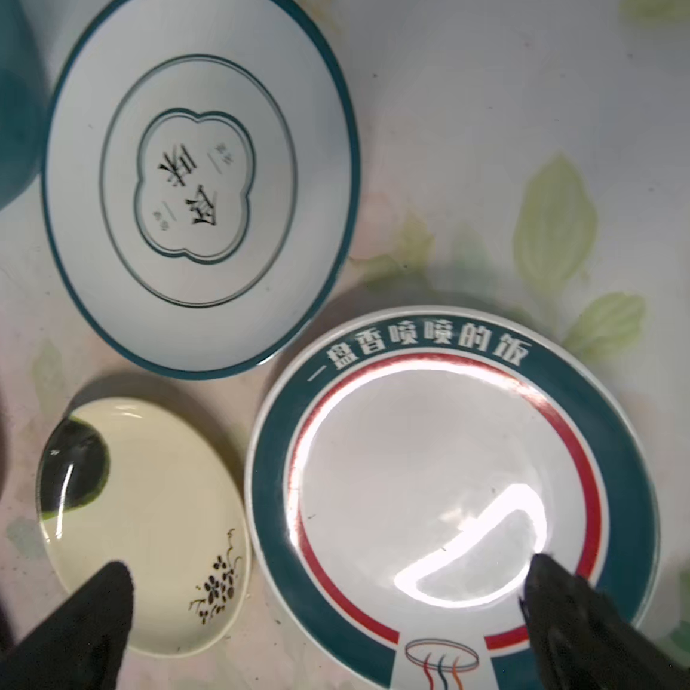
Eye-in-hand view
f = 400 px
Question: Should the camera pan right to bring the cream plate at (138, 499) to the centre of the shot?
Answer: no

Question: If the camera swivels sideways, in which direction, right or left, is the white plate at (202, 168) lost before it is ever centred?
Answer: right

